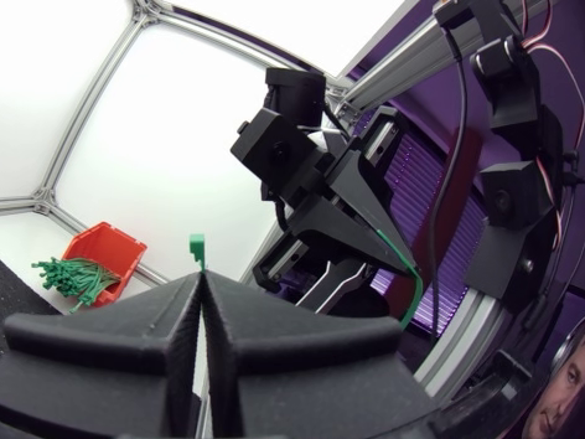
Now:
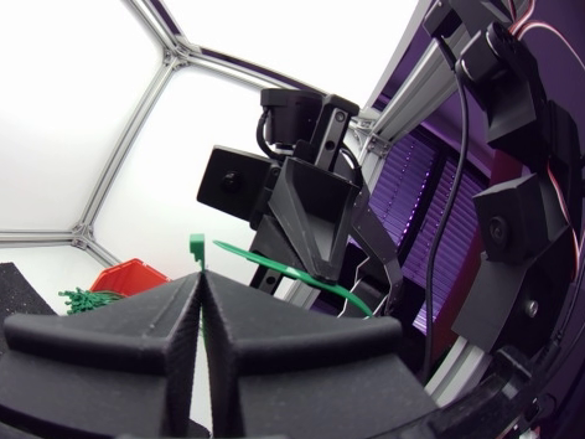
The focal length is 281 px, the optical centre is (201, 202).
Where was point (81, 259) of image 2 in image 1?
[44, 226]
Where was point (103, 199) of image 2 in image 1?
[65, 161]
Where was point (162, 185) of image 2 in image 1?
[128, 145]
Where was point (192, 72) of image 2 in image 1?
[162, 30]
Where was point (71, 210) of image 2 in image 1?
[31, 175]
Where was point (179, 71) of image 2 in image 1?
[147, 28]
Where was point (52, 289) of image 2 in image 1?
[22, 260]
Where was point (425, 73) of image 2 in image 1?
[408, 55]
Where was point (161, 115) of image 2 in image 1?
[127, 74]
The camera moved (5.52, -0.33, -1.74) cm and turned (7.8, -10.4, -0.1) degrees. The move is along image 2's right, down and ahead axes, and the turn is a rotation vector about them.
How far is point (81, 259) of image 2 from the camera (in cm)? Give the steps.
Match in image 1: (44, 226)
Lens distortion: too large to triangulate
Estimated depth ≈ 84.3 cm
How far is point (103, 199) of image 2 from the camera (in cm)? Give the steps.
Match in image 1: (65, 161)
Lens distortion: too large to triangulate
Estimated depth ≈ 96.2 cm
